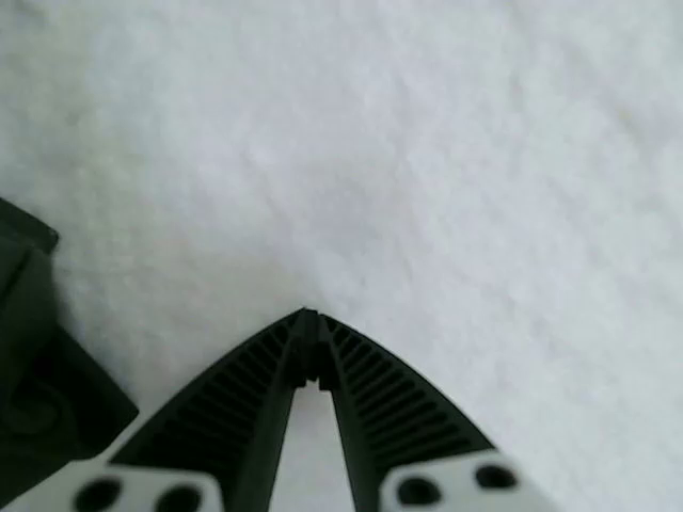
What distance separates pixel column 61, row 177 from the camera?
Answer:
13.7 cm.
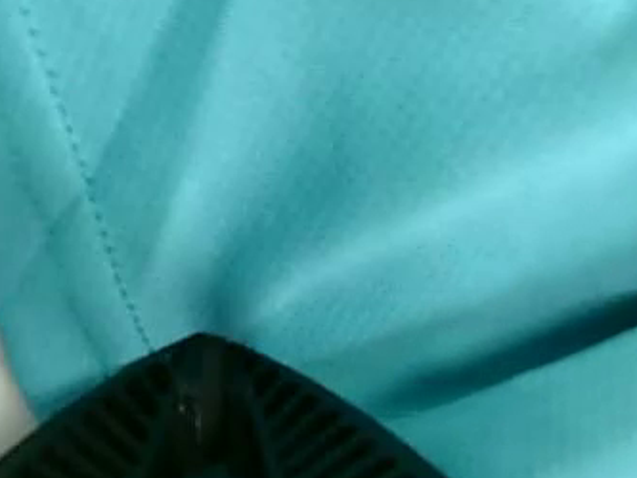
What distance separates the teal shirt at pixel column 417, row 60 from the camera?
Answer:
10.7 cm.
